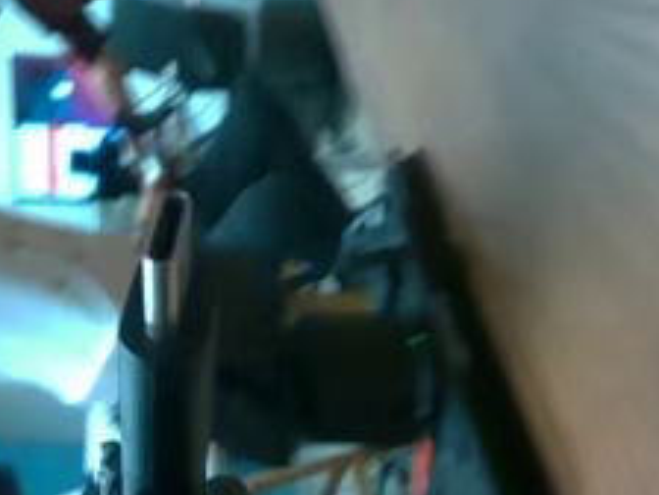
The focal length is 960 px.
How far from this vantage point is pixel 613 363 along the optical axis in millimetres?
334

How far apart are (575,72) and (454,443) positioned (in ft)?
0.53

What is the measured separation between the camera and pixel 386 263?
515mm

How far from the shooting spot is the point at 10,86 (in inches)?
144.54

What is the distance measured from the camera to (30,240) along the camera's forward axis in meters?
0.39

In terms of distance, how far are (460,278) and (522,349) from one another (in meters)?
0.07

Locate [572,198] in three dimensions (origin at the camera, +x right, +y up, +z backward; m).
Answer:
(0.086, 0.018, -0.362)

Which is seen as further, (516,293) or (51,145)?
(51,145)

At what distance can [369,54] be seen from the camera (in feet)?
2.07

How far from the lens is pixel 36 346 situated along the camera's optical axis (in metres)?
0.38

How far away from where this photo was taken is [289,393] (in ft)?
1.40

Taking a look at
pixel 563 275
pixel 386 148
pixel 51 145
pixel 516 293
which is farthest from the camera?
pixel 51 145

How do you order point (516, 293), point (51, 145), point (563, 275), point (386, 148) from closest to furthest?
point (563, 275) → point (516, 293) → point (386, 148) → point (51, 145)

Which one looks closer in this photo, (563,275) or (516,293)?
(563,275)

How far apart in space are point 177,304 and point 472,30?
1.286 feet

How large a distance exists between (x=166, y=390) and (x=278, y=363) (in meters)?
0.34

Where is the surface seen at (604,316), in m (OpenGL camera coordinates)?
(0.090, -0.022, -0.338)

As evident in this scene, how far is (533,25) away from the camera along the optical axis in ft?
1.30

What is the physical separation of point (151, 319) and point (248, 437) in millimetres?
334

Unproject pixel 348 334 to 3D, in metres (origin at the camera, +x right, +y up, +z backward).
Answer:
(0.007, -0.039, -0.443)

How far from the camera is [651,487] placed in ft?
1.02

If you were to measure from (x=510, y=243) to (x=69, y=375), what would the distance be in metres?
0.19

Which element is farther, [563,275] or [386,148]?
[386,148]
